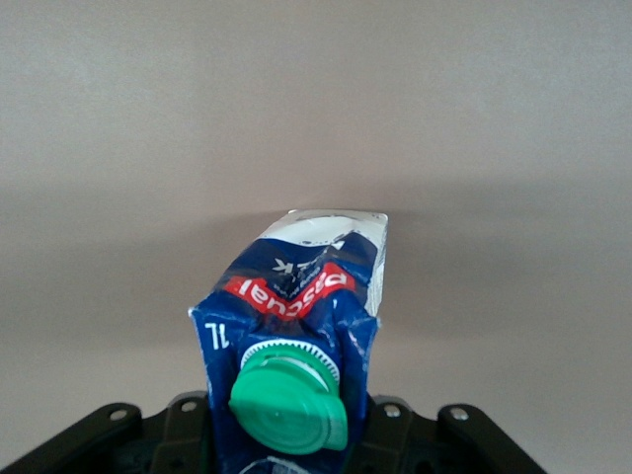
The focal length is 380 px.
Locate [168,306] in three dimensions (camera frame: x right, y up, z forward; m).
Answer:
(-0.125, -0.057, 0.318)

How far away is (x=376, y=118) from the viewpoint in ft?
0.928

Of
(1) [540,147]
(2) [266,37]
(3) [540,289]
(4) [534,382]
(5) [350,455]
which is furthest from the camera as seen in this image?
(4) [534,382]

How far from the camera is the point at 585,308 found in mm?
334

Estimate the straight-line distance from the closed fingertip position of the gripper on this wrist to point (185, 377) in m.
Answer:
0.215

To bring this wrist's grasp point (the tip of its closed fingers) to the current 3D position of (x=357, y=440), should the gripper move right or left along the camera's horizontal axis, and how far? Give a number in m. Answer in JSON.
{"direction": "right", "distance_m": 0.021}

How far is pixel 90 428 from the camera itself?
10.0cm

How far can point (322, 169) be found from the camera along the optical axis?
0.291 metres

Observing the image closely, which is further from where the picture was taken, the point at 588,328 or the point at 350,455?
the point at 588,328

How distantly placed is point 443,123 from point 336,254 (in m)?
0.172

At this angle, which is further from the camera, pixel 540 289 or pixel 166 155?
pixel 540 289

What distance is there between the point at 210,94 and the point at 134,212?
0.108 m

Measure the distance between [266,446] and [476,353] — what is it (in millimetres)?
282

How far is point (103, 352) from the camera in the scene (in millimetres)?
328

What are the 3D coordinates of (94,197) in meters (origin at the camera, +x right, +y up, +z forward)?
(-0.172, 0.031, 0.291)

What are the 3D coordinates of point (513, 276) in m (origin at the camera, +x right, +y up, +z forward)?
(0.165, -0.033, 0.323)

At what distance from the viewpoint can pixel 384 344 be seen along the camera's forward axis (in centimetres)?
33.6

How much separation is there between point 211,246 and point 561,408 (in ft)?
1.182

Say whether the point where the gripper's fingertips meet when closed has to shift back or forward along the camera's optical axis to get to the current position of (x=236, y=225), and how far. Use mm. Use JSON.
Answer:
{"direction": "forward", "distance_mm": 137}

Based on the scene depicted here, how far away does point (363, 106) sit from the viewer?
0.280 metres

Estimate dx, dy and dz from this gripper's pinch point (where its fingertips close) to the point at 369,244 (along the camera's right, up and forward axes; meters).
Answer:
(0.036, 0.057, 0.028)

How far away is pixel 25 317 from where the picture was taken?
31.6 cm

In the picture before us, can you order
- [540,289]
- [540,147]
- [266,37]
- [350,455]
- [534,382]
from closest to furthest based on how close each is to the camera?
1. [350,455]
2. [266,37]
3. [540,147]
4. [540,289]
5. [534,382]

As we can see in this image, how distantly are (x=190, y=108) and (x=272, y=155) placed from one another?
6.7cm

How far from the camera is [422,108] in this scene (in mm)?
282

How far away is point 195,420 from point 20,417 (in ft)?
1.148

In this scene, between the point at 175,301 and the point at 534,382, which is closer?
the point at 175,301
